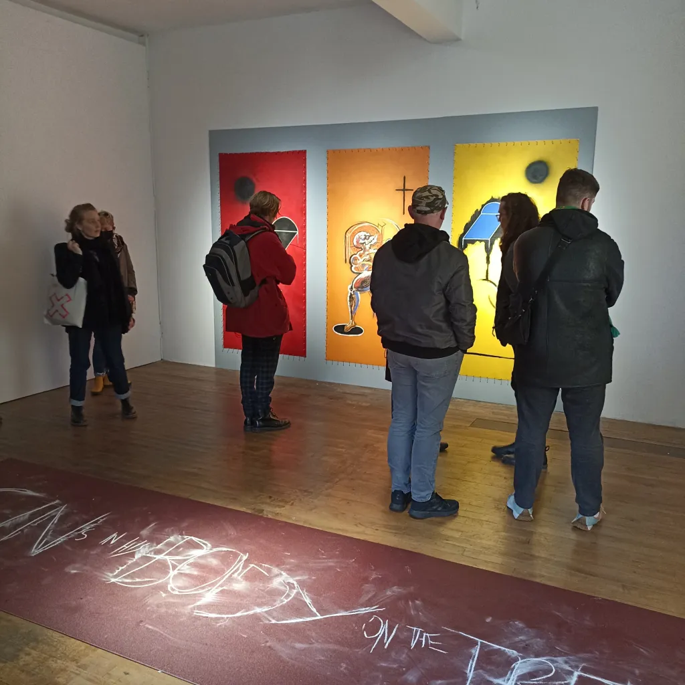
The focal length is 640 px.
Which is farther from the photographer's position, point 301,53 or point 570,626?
point 301,53

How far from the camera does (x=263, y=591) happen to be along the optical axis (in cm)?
254

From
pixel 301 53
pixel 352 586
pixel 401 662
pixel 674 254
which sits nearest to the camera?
pixel 401 662

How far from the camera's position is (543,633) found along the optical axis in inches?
90.4

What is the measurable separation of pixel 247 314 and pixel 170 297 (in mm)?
2601

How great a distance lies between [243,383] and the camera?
4.33 m

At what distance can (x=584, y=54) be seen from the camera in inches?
174

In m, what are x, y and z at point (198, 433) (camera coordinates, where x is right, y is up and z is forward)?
(-0.98, -0.62, 4.37)

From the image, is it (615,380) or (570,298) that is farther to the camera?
(615,380)

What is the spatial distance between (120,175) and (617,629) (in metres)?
5.37

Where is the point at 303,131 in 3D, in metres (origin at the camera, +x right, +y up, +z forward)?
(-0.34, 1.81, 5.48)

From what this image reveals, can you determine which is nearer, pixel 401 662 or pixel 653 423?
pixel 401 662

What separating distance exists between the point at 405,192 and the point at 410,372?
2510mm

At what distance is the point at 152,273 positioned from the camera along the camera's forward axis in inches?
252

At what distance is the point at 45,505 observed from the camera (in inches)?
128

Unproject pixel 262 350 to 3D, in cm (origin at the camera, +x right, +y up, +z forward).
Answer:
(-53, -6, 427)

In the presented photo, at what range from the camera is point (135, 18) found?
5547 mm

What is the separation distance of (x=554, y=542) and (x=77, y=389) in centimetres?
326

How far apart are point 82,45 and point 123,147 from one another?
2.94ft

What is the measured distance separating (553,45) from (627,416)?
8.90ft

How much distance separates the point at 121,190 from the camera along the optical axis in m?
5.93

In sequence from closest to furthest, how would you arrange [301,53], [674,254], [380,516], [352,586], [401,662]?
[401,662] < [352,586] < [380,516] < [674,254] < [301,53]

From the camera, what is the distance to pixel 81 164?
5488 mm
